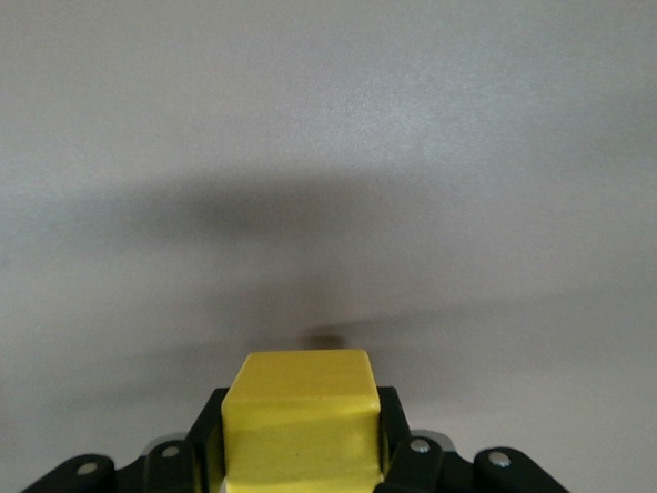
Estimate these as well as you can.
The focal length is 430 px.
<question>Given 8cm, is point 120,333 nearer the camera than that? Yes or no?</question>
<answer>no</answer>
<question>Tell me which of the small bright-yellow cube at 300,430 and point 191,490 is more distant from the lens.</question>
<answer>the small bright-yellow cube at 300,430</answer>
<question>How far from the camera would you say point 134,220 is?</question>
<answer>approx. 18.2cm</answer>
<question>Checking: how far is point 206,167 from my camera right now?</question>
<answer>approx. 17.8cm</answer>
